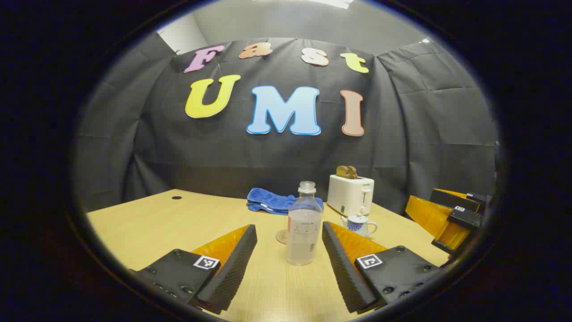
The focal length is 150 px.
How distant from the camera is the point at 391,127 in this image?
0.644m

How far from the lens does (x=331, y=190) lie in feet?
2.102

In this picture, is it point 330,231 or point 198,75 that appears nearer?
point 330,231

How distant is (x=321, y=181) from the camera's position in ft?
2.218

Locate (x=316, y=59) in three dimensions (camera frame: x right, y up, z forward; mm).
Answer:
(195, 791, 679)

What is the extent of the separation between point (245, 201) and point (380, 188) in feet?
2.295

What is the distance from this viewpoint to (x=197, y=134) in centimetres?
64.9

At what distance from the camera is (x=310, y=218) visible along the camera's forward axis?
8.54 inches

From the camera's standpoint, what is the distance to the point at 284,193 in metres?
0.672

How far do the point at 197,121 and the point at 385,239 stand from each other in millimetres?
1012

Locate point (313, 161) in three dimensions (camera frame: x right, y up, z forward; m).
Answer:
(0.126, 0.021, 0.673)

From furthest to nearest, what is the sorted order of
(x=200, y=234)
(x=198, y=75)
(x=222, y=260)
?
(x=198, y=75)
(x=200, y=234)
(x=222, y=260)

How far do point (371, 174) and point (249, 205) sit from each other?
2.070 ft

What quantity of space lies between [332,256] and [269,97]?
759 mm

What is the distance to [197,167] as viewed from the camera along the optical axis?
65.4 cm

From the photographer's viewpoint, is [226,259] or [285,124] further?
[285,124]

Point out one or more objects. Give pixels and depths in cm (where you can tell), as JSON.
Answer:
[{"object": "blue towel", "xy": [272, 201], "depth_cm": 60.8}, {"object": "wooden table", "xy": [134, 223]}, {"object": "water bottle", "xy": [304, 226]}, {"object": "round coaster", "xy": [282, 236], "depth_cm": 35.4}]

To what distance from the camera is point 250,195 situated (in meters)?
0.618
